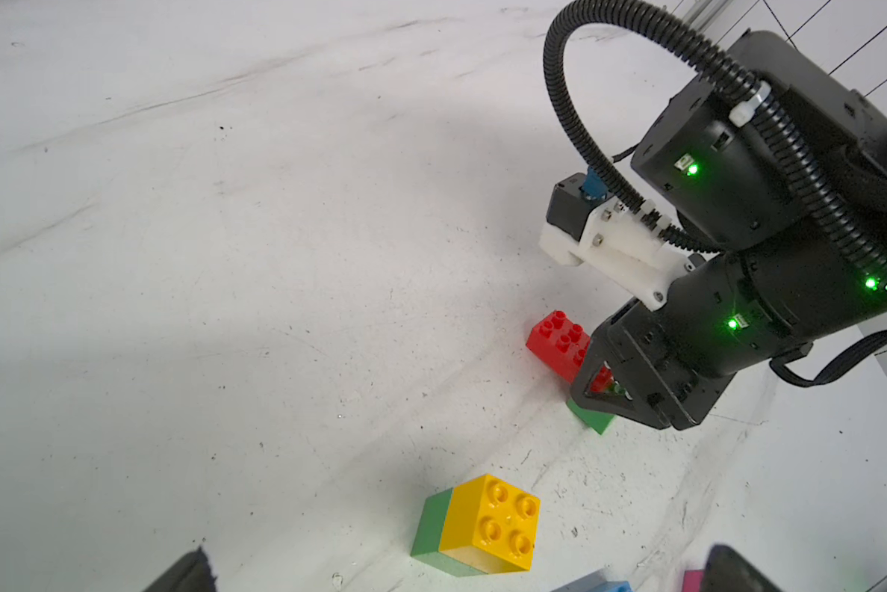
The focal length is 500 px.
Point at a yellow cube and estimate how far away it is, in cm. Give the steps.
Position in the image: (489, 529)
Edge pixels: (480, 570), (503, 481)
Span in the image = sqrt((503 - 480)^2 + (570 - 481)^2) = 92 px
Physical span: about 4.1 cm
Depth = focal length * physical span / span in the image = 500 * 4.1 / 92 = 22.3 cm
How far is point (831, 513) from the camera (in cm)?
44.7
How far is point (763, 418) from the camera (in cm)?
46.5
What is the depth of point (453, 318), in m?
0.363
